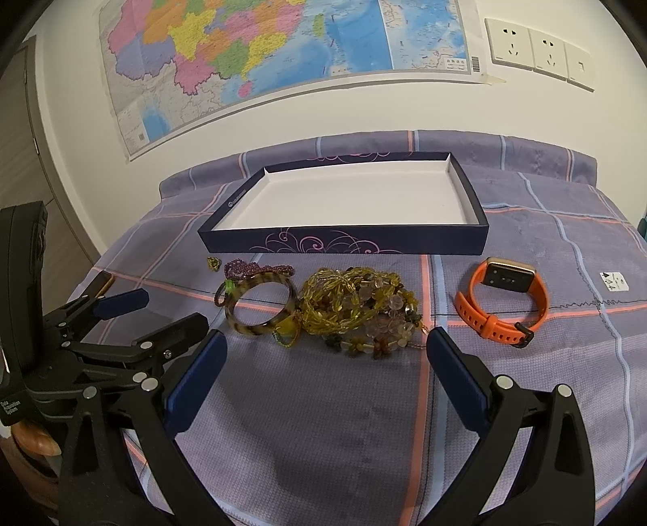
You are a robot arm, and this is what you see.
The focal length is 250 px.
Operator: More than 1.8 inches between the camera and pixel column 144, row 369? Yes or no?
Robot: yes
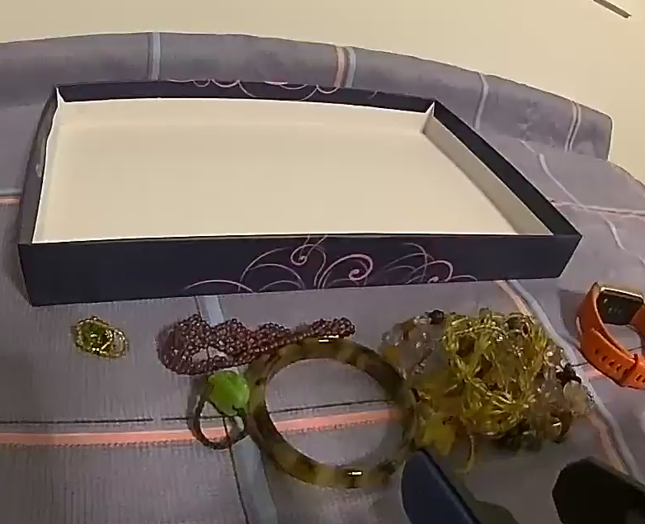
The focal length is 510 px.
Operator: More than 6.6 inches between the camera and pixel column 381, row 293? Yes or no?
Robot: yes
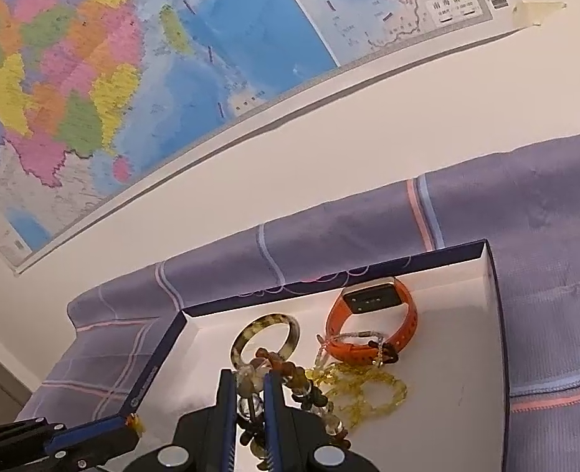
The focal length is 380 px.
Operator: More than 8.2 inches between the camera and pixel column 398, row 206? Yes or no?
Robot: yes
